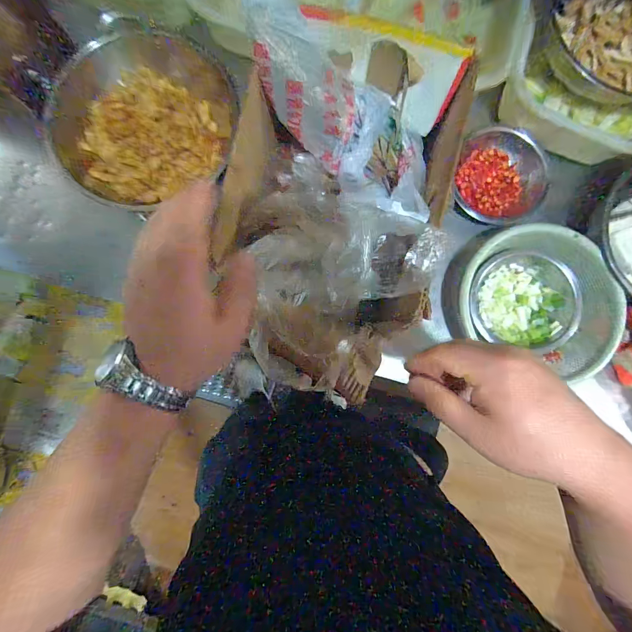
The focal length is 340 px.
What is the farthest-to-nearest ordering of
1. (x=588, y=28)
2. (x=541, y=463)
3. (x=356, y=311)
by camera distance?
(x=588, y=28) > (x=356, y=311) > (x=541, y=463)

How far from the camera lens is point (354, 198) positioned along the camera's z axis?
0.358 metres

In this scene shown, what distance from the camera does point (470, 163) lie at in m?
0.584

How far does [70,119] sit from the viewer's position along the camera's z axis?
0.552 metres

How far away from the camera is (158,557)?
280 mm

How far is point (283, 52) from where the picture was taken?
0.323 metres

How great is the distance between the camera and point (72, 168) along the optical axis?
54.5 centimetres

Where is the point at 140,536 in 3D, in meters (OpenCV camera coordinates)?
(-0.143, 0.179, 0.277)

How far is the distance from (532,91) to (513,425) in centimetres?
60.4

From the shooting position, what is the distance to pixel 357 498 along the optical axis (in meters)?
0.344

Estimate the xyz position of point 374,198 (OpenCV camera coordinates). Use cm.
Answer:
(6.1, -12.2, 35.3)

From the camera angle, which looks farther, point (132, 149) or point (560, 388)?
point (132, 149)

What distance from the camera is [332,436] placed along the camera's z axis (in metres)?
0.355

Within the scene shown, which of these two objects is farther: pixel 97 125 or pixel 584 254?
pixel 97 125

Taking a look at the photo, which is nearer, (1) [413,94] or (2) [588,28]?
(1) [413,94]

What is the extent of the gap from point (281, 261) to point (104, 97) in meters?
0.501

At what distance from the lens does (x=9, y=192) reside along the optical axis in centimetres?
58.6

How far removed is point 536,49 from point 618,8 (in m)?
0.118

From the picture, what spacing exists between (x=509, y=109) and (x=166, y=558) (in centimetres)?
78.2

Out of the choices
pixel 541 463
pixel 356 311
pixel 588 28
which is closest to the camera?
pixel 541 463

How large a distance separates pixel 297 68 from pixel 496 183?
1.369 ft

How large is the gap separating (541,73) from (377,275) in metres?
0.489

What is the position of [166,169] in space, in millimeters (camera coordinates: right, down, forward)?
(-253, -247, 573)
